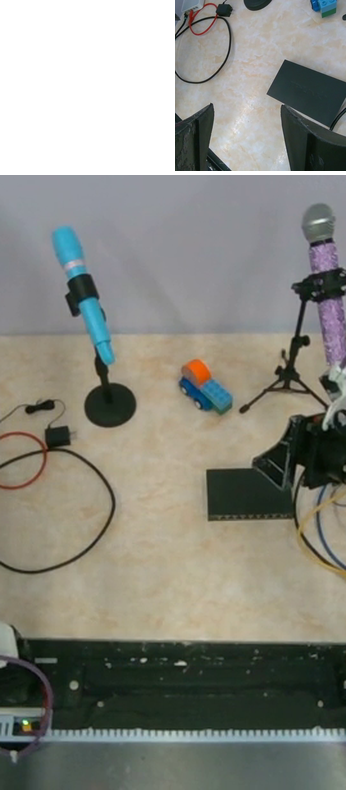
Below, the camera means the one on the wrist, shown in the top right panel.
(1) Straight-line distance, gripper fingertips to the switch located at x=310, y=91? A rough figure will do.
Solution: 24 cm
